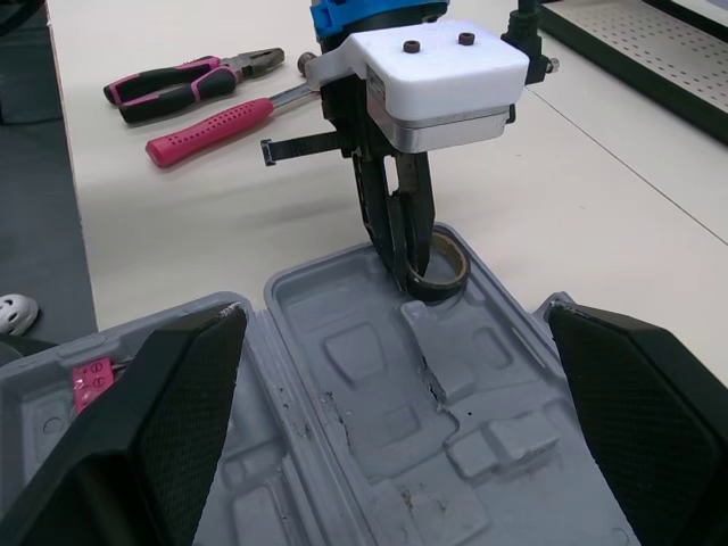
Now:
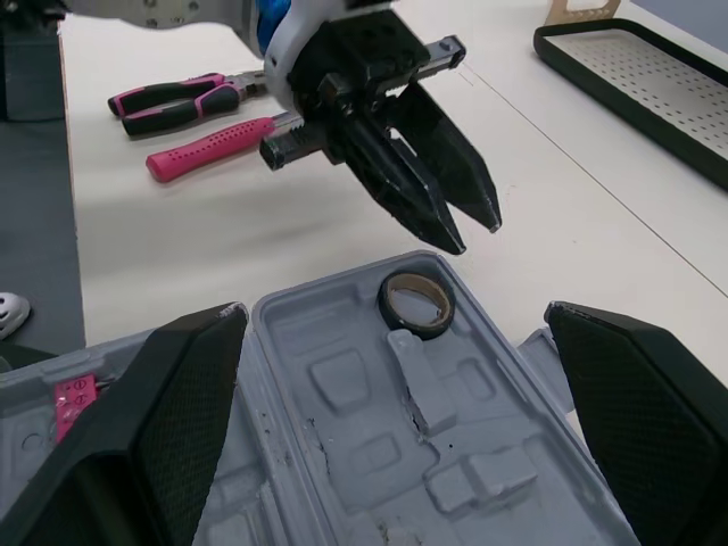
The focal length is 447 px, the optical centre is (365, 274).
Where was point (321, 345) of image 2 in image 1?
[334, 320]
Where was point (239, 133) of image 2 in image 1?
[238, 115]
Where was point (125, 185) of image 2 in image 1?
[127, 172]
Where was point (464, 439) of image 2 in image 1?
[483, 406]
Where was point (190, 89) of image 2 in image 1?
[186, 73]
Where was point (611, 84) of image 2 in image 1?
[613, 48]
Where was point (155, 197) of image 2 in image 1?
[156, 181]
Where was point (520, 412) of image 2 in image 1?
[538, 377]
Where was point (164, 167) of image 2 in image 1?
[164, 152]
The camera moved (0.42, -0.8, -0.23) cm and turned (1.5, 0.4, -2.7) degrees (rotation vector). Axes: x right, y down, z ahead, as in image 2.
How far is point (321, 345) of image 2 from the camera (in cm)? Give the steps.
In image 1: (334, 320)
Lens distortion: small
With the camera's turn undone = (334, 320) rotated by (-1.5, -0.4, 2.7) degrees = (328, 330)
Parallax in y = 330 - 345 = -15 px
Pixels from centre = 330 - 274 = 56 px
Depth = (focal length * move down - pixels from centre * move ahead) / parallax = (447 * (-0.8) - 56 * (-0.23)) / (-15) = (-357.6 - (-12.88)) / (-15) = -344.72 / (-15) = 23.0 cm
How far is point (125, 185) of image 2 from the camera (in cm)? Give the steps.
In image 1: (127, 172)
Lens distortion: small
With the camera's turn undone = (127, 172) rotated by (-1.5, -0.4, 2.7) degrees = (129, 173)
Parallax in y = 173 - 185 = -12 px
Pixels from centre = 173 - 274 = -101 px
Depth = (focal length * move down - pixels from centre * move ahead) / parallax = (447 * (-0.8) - (-101) * (-0.23)) / (-12) = (-357.6 - 23.23) / (-12) = -380.83 / (-12) = 31.7 cm
